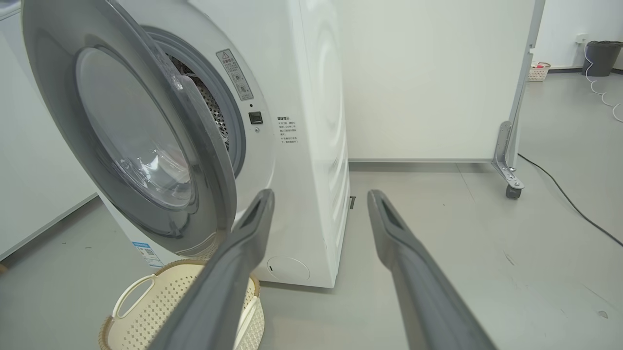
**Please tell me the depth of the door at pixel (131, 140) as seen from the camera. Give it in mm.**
485

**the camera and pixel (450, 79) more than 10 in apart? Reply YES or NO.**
YES.

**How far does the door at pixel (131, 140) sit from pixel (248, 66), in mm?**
335

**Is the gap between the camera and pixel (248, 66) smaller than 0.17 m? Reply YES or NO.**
NO.

